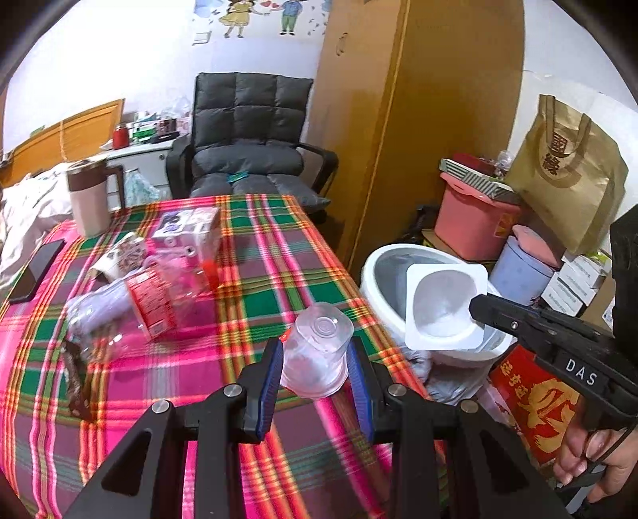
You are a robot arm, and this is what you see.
> Assess if the surface at <290, 185> is at a larger distance from the camera than the surface at <439, 307>. Reply YES or NO.
YES
> Assess if the surface at <241, 383> is at a larger distance from the camera than the surface at <444, 309>. Reply YES or NO.
NO
> Assess if the surface at <401, 356> is at a larger distance from the camera than the surface at <346, 474>. Reply YES or NO.
YES
> Find the depth of the surface at <135, 306>.
15.3 centimeters
> Not the pixel distance, the real one: how far is the surface at <439, 307> from the surface at <444, 309>?
0.4 centimeters
> Estimate the distance that separates the surface at <241, 383> and the surface at <346, 474>.
11.7 centimeters
